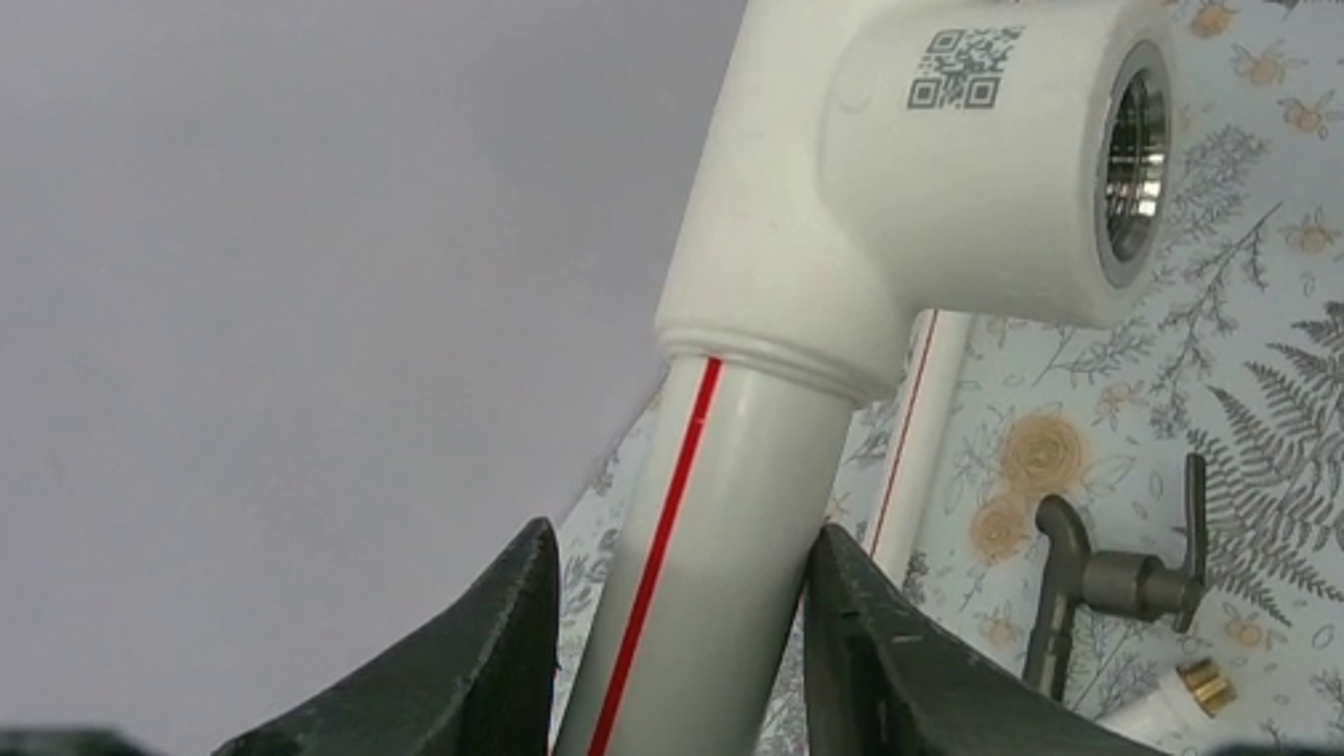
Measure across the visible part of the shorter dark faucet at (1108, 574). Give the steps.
Real span ≈ 6.7 cm
Opposite edges: (1045, 569), (1204, 582)
Span in pixels = √((1204 − 1045)² + (582 − 569)²) = 160 px
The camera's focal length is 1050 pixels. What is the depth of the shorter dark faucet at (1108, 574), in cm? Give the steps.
Depth = focal length × real span ÷ span in pixels = 1050 × 6.7 ÷ 160 = 44.0 cm
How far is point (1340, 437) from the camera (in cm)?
43.3
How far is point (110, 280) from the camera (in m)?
0.469
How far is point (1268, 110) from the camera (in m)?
0.491
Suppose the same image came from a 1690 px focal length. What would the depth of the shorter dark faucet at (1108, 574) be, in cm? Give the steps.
Depth = focal length × real span ÷ span in pixels = 1690 × 6.7 ÷ 160 = 70.8 cm
